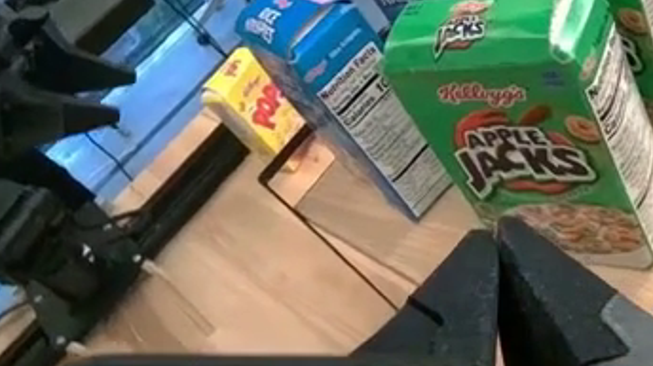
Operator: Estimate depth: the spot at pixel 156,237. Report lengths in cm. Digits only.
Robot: 75.6
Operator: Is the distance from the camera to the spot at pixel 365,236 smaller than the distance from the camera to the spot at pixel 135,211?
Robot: Yes.
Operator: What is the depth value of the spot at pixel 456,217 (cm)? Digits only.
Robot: 31.8
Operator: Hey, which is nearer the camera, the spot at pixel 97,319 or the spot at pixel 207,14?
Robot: spot at pixel 97,319
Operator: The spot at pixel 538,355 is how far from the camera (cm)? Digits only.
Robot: 7.3
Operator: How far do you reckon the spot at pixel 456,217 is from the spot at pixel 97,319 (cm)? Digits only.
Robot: 53.0
